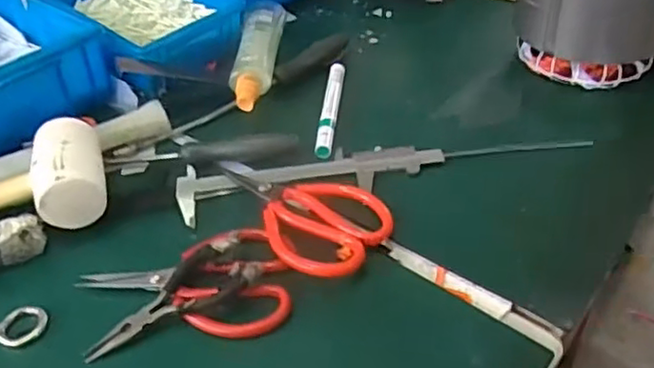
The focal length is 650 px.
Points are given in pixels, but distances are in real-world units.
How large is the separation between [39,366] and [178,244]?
13.5 cm

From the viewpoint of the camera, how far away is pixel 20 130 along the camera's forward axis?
0.619 meters

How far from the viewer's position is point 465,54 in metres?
0.701

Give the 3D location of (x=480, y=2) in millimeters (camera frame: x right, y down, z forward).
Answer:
(188, -221, 796)

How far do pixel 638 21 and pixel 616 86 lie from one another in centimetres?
6.5

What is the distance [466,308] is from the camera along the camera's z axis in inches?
17.98

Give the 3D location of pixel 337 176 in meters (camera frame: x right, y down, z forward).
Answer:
(0.009, -0.006, 0.557)

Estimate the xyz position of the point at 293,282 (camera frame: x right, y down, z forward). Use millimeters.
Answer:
(-25, 73, 483)

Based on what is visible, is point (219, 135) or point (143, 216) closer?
point (143, 216)

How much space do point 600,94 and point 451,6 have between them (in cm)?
22.5

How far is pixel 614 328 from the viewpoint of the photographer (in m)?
1.302

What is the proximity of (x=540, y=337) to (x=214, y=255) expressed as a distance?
0.235 m

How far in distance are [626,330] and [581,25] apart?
0.871 meters

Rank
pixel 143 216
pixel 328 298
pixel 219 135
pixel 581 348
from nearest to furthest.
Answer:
pixel 328 298, pixel 143 216, pixel 219 135, pixel 581 348

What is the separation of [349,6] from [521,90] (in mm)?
277

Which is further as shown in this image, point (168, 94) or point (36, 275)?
point (168, 94)

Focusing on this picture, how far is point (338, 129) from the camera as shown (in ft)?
2.023

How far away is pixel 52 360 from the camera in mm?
445

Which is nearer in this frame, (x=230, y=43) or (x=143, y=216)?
(x=143, y=216)

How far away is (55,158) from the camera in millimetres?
509

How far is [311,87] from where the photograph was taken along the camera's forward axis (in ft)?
2.134

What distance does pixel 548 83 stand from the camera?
2.115ft

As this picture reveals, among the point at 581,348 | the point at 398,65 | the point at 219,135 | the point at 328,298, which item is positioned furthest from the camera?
the point at 581,348
